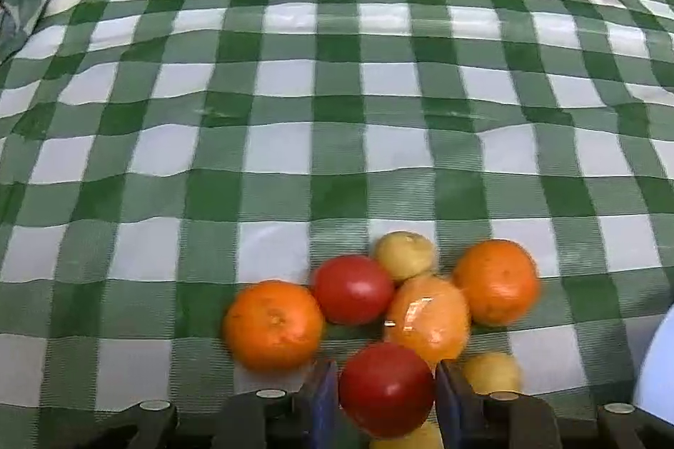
What gripper opening do I need for the red tomato at pixel (x=386, y=390) (millimeters)?
26
Do you think the red tomato at pixel (x=386, y=390) or the tan fruit at pixel (x=405, y=254) is closer to the camera?
red tomato
